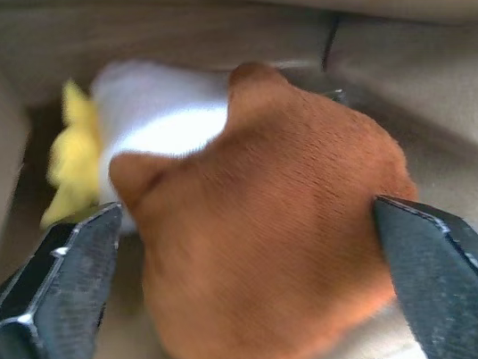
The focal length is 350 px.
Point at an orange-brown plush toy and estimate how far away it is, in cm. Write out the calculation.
Position in the image: (276, 252)
Opposite edges: (207, 146), (343, 330)
Size in the image = sqrt((343 - 207)^2 + (330 - 146)^2) = 229 px
Physical size ≈ 6.9 cm
Distance = focal length * physical size / size in the image = 350 * 6.9 / 229 = 10.5 cm
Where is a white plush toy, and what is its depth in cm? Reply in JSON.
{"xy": [160, 114], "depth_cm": 14.4}
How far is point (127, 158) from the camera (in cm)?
12.4
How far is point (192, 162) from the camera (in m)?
0.12
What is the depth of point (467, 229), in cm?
7.3
